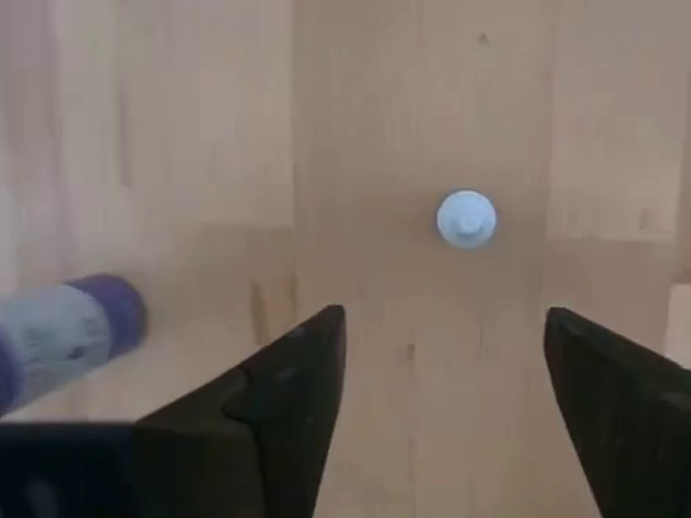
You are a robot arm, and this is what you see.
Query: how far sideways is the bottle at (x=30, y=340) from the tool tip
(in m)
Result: left: 0.119
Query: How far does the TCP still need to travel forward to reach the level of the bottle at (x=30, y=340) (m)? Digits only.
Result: 0.021
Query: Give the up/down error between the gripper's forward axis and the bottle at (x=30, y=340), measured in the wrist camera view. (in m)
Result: down: 0.013
